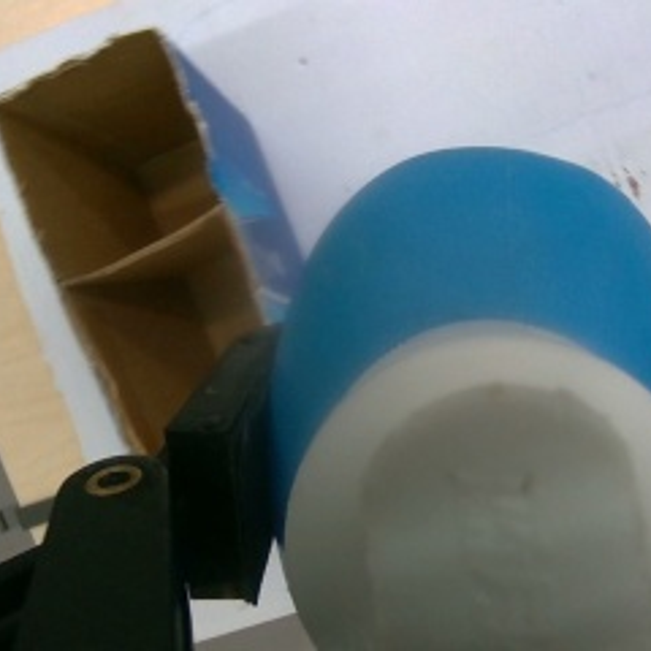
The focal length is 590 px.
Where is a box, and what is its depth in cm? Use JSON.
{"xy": [99, 128], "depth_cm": 37.4}
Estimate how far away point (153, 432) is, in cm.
33.5
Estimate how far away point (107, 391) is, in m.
0.310
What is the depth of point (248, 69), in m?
0.454
